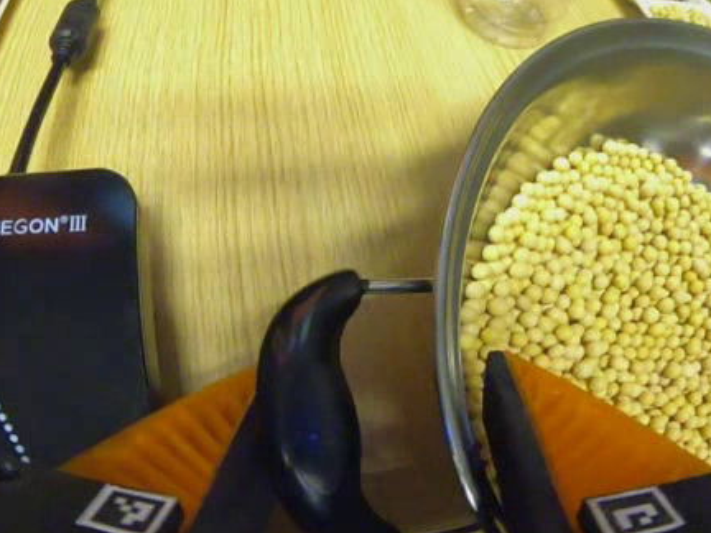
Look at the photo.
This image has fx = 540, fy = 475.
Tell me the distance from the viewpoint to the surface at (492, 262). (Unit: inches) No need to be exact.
approx. 6 in
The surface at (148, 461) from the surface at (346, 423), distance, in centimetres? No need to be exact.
approx. 4 cm
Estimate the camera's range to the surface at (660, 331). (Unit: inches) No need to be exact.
approx. 7 in
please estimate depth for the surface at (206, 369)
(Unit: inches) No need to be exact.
approx. 6 in
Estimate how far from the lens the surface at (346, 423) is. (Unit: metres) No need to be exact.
approx. 0.11 m
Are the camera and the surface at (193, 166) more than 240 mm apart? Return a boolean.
false
